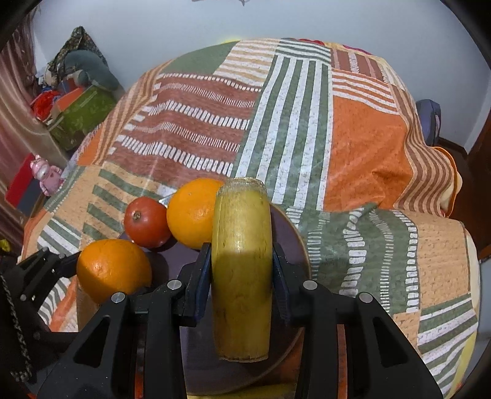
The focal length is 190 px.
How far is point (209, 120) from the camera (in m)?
0.24
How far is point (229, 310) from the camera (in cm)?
8.9
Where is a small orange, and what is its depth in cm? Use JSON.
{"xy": [191, 205], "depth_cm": 14.3}
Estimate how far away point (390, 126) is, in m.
0.17
